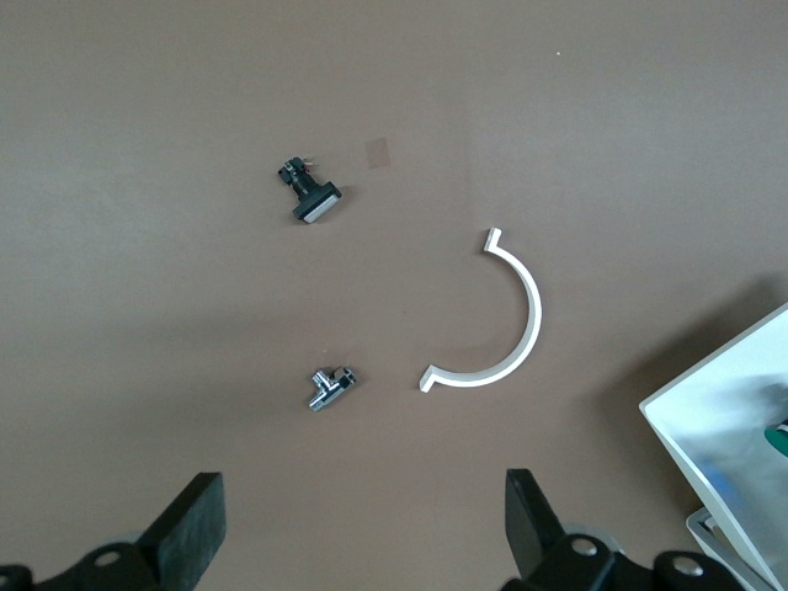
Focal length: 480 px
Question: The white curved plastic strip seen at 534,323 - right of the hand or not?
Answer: Yes

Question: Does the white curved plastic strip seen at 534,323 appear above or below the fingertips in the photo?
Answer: Above

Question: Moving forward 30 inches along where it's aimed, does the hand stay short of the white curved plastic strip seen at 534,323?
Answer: No

